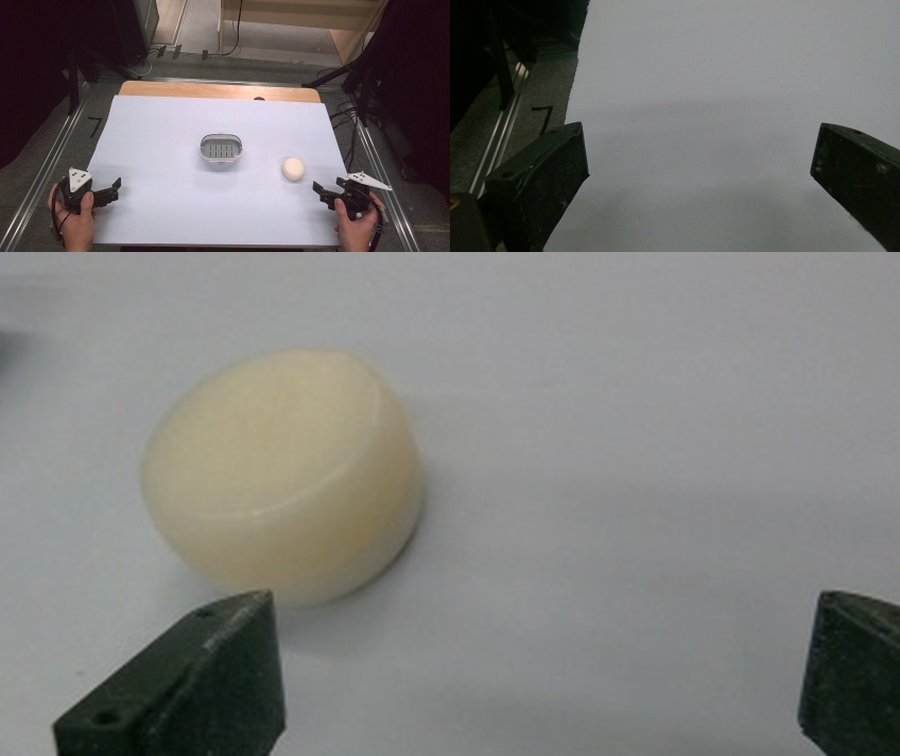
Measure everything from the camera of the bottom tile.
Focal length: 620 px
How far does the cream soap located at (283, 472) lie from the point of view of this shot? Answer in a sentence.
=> Seen from the camera, the cream soap located at (283, 472) lies at a depth of 13.5 centimeters.
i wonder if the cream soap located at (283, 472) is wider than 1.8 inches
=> yes
